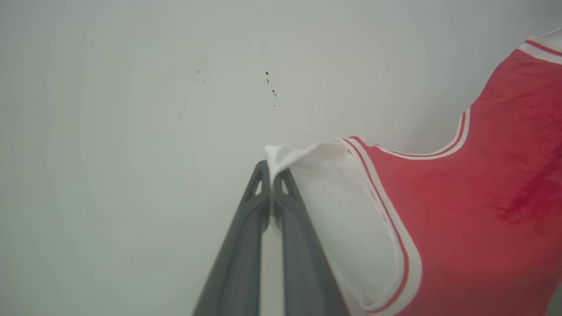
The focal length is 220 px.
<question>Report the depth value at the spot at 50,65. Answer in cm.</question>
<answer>Around 28.9 cm.</answer>
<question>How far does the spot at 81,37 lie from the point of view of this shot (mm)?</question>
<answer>291 mm, roughly.</answer>
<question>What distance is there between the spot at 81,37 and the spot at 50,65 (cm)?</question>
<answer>They're about 6.1 cm apart.</answer>
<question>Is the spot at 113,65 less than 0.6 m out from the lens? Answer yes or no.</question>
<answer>Yes</answer>
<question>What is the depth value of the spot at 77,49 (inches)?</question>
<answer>11.5 in from the camera.</answer>
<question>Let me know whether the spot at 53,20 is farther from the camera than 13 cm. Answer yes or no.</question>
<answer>Yes</answer>
